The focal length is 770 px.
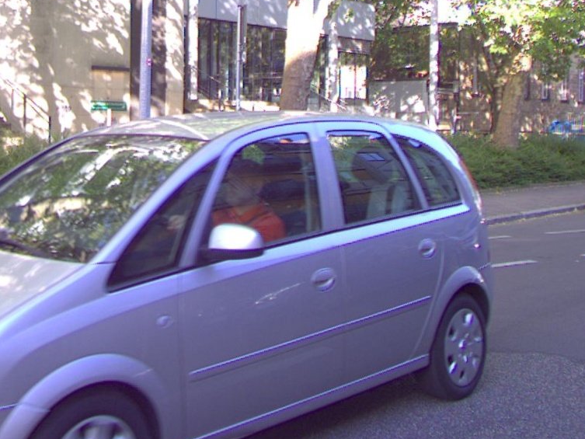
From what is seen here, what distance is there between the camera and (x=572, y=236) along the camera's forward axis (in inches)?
485

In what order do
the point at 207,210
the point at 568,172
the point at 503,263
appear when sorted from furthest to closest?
the point at 568,172
the point at 503,263
the point at 207,210

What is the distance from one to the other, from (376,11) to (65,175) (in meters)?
35.8

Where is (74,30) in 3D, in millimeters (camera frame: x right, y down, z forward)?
(-5515, -4593, 18753)

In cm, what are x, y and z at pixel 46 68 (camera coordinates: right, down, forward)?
(-606, -356, 1820)

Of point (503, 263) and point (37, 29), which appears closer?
point (503, 263)

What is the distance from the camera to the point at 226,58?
32208mm

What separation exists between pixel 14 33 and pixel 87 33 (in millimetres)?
2085

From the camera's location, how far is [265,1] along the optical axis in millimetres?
31738

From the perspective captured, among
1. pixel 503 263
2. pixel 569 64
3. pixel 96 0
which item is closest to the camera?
pixel 503 263

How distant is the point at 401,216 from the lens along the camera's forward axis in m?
4.27

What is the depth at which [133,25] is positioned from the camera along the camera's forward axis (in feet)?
66.6

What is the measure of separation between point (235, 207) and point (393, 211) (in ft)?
3.06

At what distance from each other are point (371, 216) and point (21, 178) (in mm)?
2069

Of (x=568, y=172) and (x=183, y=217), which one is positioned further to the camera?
(x=568, y=172)

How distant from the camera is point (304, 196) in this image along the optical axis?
4199 mm

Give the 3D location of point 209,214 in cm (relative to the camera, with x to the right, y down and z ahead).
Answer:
(-48, -3, 449)

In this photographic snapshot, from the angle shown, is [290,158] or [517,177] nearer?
[290,158]

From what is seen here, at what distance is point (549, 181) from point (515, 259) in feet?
39.7

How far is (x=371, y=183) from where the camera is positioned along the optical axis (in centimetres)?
481

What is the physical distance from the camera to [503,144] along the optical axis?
20.8 meters

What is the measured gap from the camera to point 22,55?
1781cm

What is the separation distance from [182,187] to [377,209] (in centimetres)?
181
